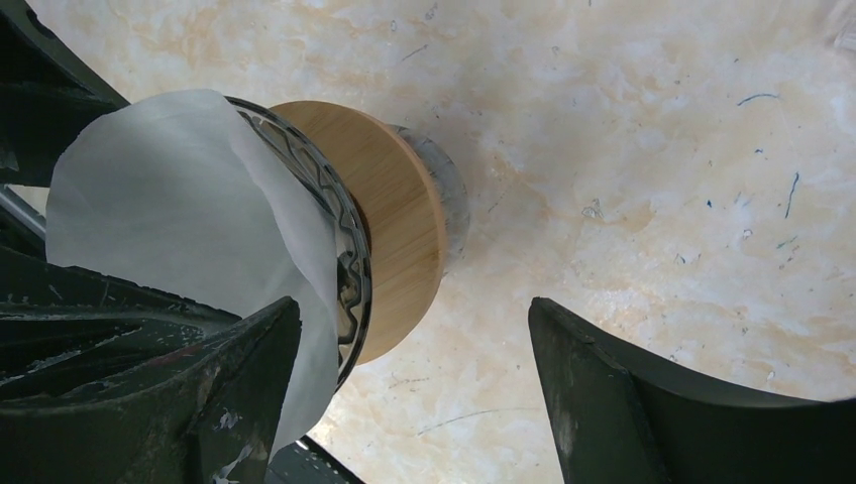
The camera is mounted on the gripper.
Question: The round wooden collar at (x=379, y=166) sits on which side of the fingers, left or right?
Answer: Left

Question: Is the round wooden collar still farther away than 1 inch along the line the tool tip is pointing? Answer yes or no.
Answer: Yes

